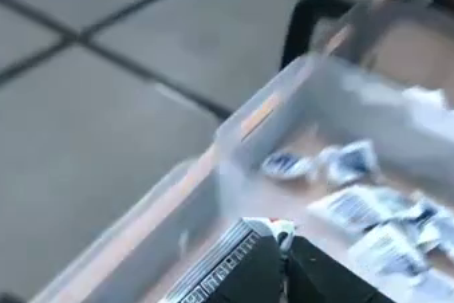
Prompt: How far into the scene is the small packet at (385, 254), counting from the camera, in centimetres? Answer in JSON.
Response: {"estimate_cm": 30.4}

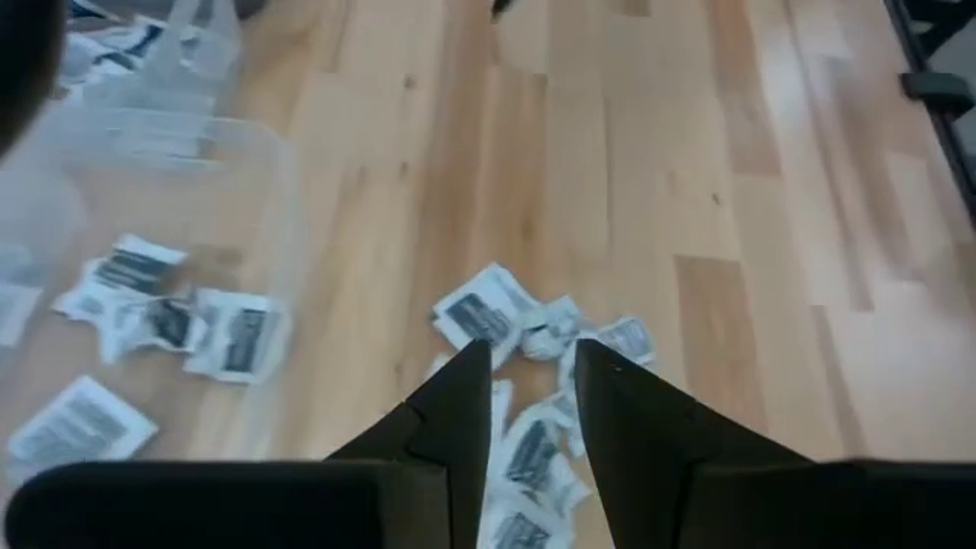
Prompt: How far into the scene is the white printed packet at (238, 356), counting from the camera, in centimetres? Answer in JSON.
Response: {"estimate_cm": 25.8}

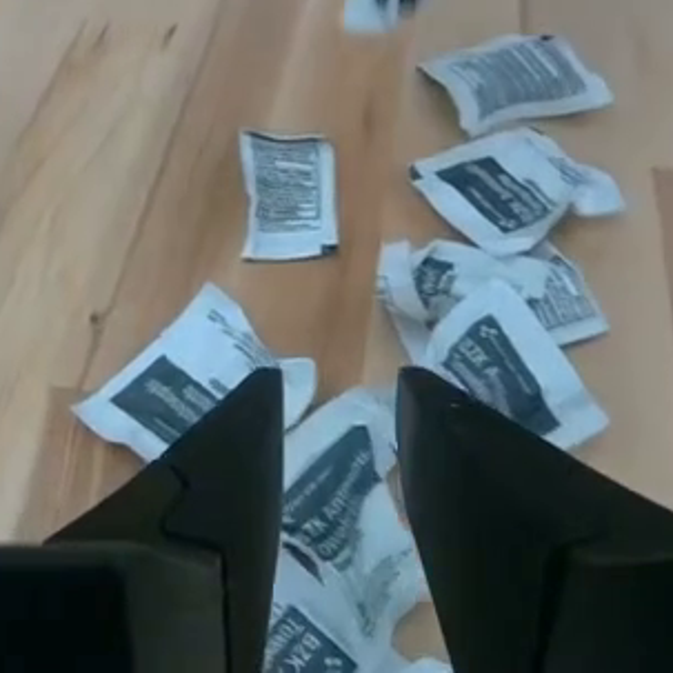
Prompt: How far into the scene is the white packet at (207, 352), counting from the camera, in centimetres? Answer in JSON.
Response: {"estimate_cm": 19.6}

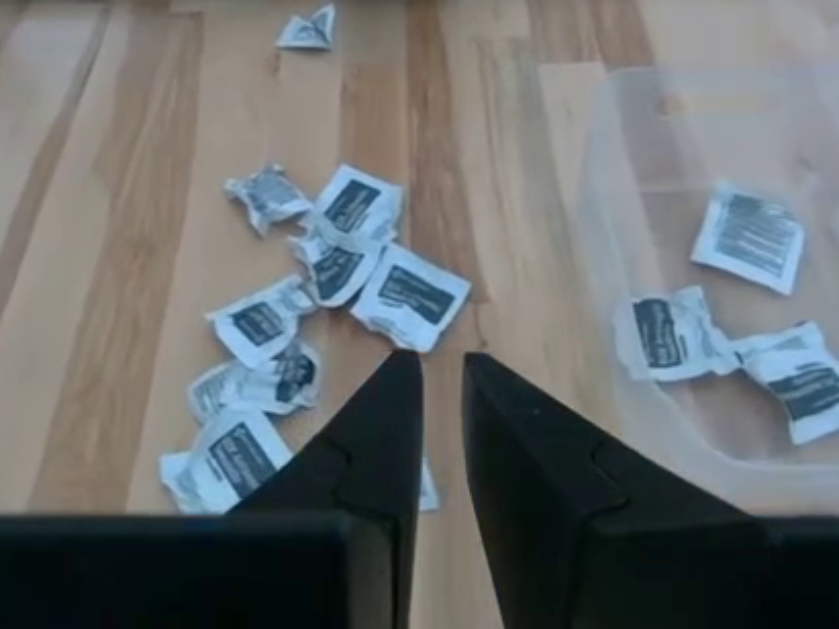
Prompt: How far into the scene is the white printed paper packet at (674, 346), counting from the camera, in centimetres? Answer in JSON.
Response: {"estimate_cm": 32.0}

